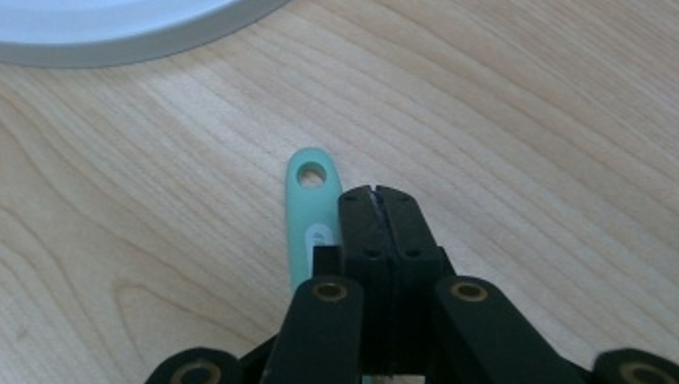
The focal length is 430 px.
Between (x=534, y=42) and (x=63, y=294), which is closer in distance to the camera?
(x=63, y=294)

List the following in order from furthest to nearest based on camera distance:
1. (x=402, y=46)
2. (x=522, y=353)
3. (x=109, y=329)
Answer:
(x=402, y=46) > (x=109, y=329) > (x=522, y=353)

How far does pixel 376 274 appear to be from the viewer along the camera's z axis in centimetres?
7.8

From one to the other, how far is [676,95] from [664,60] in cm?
1.2

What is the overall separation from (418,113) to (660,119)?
0.072 meters

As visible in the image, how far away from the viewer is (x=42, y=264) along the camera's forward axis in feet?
0.377

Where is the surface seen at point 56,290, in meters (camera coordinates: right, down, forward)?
(-0.076, 0.027, 0.113)

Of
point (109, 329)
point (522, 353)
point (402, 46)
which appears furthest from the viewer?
point (402, 46)

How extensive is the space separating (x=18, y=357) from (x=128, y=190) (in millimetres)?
51

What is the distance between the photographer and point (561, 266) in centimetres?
11.6

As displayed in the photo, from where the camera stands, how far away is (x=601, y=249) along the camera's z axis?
4.62 inches

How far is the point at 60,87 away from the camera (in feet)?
0.422

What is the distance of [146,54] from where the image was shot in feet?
0.423

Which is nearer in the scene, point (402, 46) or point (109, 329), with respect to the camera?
point (109, 329)

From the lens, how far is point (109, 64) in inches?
5.10

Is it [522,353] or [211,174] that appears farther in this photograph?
[211,174]

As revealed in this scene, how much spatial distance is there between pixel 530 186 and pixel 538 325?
38mm

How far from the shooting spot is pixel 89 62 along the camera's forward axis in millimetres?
128

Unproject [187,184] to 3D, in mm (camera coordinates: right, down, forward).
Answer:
(-43, -2, 121)

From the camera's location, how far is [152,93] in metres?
0.128

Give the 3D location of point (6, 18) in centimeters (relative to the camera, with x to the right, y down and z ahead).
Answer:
(-9.8, -5.1, 12.4)

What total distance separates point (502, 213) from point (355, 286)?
0.211 ft

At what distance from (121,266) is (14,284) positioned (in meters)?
0.029
